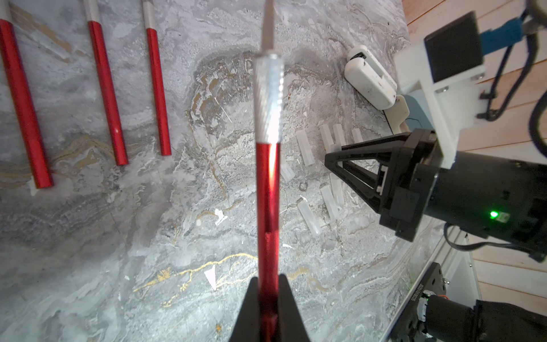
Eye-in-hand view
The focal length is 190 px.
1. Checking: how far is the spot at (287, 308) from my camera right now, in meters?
approximately 0.071 meters
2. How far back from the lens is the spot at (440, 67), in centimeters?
approximately 12.5 centimeters
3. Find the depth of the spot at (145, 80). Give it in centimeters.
approximately 15.2 centimeters
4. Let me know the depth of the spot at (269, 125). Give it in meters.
approximately 0.053 meters
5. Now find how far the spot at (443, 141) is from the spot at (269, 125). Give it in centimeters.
approximately 16.0 centimeters
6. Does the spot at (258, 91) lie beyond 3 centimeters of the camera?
yes
